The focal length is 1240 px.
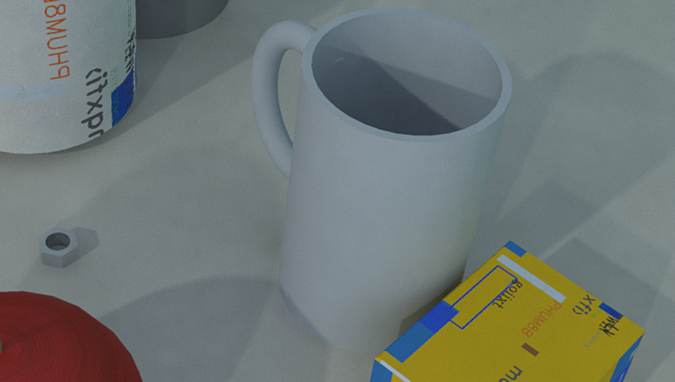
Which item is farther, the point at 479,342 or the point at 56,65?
the point at 56,65

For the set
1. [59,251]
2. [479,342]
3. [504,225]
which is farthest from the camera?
[504,225]

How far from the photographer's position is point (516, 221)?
48.1 cm

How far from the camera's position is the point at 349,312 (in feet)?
1.356

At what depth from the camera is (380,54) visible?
0.413 m

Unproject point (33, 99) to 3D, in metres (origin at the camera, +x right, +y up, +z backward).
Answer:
(-0.111, 0.033, -0.453)

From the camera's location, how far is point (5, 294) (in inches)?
13.57

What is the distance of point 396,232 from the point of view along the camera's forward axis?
38.4 centimetres

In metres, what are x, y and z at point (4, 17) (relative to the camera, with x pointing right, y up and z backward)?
(-0.115, 0.060, -0.425)

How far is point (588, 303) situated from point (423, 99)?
89mm

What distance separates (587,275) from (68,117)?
20.3 centimetres

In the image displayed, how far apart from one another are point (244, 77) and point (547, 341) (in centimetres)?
19.3

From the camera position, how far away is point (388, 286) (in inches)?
15.84

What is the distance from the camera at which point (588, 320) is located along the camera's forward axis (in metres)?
0.405

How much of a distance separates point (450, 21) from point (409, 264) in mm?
80

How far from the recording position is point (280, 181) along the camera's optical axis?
48.3 centimetres

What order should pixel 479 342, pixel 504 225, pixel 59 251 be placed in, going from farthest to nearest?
1. pixel 504 225
2. pixel 59 251
3. pixel 479 342

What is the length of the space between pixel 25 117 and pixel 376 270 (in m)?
0.151

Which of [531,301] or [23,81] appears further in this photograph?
[23,81]

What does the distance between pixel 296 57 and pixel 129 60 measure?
0.285 ft

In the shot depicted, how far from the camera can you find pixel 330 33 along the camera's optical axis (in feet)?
1.290

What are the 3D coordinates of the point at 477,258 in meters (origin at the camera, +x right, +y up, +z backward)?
(0.053, -0.025, -0.464)

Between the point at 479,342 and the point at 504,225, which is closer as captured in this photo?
the point at 479,342
